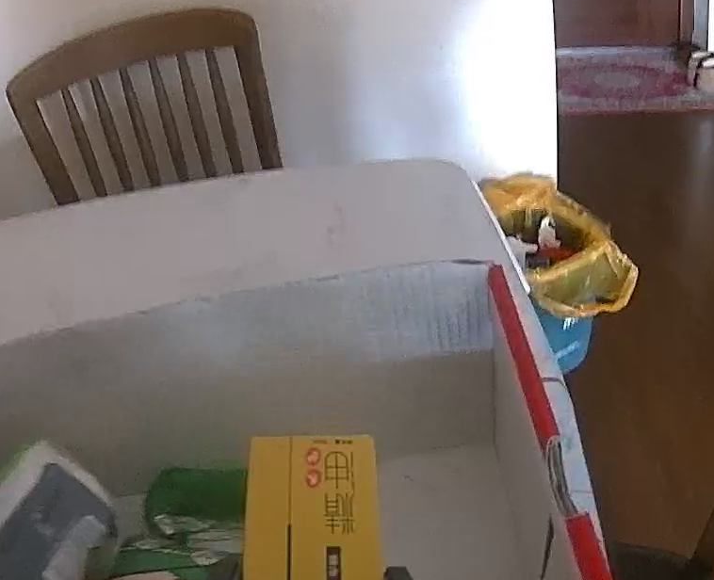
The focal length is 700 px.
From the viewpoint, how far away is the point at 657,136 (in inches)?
85.03

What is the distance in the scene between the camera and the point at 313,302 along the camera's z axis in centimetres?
27.8

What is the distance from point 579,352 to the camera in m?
1.284

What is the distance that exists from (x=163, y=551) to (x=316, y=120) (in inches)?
43.51

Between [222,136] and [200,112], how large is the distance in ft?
0.192

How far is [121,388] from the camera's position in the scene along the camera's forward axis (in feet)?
0.967

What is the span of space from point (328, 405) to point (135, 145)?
1038 mm

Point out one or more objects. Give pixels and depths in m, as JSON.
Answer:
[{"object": "open cardboard box", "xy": [235, 348], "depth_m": 0.288}, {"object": "white desk", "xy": [162, 244], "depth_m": 0.531}]

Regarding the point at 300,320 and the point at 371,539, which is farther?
the point at 300,320

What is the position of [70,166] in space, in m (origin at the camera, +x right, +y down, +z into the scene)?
(-0.516, -0.243, 1.203)

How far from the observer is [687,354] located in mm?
1380

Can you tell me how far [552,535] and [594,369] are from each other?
49.15 inches

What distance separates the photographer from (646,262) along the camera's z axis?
1.643 metres

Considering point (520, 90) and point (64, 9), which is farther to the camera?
point (520, 90)

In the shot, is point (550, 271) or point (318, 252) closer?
point (318, 252)

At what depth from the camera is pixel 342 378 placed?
0.989 feet

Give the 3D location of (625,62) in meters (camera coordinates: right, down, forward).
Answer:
(1.074, -0.950, 2.594)

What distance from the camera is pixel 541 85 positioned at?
1257mm
